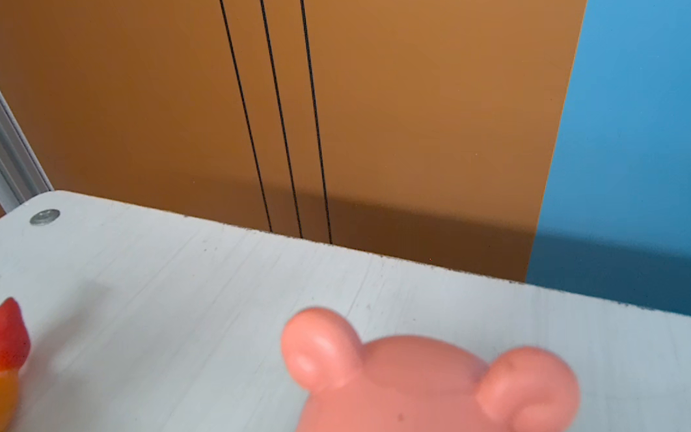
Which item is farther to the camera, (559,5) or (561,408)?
(559,5)

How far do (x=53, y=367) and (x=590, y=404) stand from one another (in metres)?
0.167

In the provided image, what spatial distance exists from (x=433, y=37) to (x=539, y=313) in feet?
0.751

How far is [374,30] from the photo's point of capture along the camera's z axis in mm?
330

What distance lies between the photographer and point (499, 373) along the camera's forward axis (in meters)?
0.060

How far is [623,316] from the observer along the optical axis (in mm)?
141

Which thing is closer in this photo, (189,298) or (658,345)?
(658,345)

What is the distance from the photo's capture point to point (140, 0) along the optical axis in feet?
1.292

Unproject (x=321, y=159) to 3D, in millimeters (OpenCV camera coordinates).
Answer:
(-21, -50, 417)

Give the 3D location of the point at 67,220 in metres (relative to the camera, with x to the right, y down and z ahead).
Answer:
(-0.126, 0.002, 0.214)

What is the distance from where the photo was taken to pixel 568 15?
27.5cm

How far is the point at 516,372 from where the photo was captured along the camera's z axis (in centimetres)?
5.9

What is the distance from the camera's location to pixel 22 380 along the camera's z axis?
5.79 inches

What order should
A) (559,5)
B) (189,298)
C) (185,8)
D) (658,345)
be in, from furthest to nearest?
1. (185,8)
2. (559,5)
3. (189,298)
4. (658,345)

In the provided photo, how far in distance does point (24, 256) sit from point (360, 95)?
0.814 ft

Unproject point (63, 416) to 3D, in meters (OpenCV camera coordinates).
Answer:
(-0.082, 0.055, 0.136)

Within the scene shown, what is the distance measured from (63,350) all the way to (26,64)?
1.495 ft

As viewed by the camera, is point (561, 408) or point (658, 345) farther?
point (658, 345)

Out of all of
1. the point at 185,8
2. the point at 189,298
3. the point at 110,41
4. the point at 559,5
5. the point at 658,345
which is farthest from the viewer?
the point at 110,41

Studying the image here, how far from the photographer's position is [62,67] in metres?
0.475

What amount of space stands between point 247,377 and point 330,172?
0.974 ft

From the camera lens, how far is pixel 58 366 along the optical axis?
0.150 m

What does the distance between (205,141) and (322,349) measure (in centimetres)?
42.4
